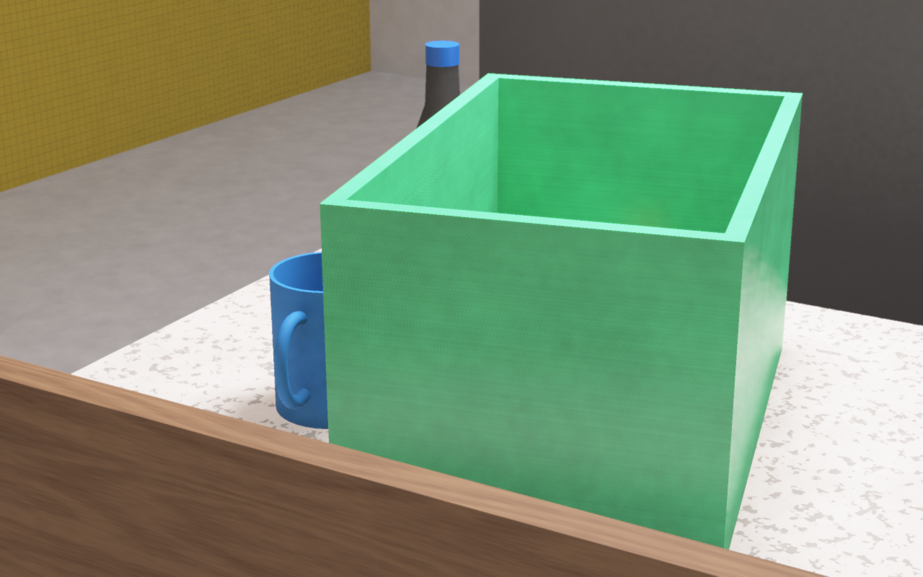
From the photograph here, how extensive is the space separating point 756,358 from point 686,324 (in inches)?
6.03

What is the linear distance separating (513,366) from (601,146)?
0.371 meters

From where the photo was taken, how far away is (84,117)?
4230 mm

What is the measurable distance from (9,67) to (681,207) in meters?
3.083

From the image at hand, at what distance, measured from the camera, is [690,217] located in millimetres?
1251

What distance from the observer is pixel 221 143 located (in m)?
4.469

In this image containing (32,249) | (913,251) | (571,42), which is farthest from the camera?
(32,249)

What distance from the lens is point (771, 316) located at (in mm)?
1126

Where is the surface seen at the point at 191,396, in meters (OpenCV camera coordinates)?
(-0.213, 0.085, 1.192)

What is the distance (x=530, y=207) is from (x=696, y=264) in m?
0.425

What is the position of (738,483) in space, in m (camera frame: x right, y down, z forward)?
(0.182, 0.128, 0.990)

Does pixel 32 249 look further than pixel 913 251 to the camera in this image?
Yes

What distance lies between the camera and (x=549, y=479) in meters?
0.951

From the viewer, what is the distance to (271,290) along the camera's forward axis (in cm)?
112.8

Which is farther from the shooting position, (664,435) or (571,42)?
(571,42)

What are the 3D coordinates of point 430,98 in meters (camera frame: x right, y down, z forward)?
(-0.027, -0.168, 1.339)

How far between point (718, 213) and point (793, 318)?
0.519ft

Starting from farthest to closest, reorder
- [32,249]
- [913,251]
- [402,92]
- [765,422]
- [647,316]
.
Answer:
[402,92]
[32,249]
[913,251]
[765,422]
[647,316]

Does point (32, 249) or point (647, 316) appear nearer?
point (647, 316)

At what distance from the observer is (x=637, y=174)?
4.105ft

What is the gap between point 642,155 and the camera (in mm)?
1245

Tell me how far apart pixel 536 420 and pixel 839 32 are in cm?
77.5

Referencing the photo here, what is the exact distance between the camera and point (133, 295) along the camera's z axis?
329.5 cm
